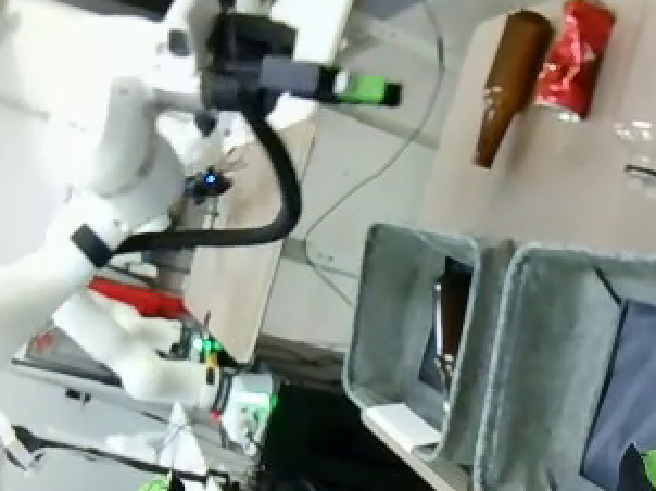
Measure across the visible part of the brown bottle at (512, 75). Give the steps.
Real span ≈ 19.7 cm
Edges: (483, 165), (534, 12)
Span in pixels = √((534 - 483)² + (165 - 12)²) = 161 px
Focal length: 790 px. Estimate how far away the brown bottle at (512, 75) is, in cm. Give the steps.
Depth = focal length · real span / span in pixels = 790 · 19.7 / 161 = 96.7 cm
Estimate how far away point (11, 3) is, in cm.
503.2
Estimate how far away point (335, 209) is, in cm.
285.5
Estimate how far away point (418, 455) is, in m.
0.78
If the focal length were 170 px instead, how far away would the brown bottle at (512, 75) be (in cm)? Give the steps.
Depth = focal length · real span / span in pixels = 170 · 19.7 / 161 = 20.8 cm
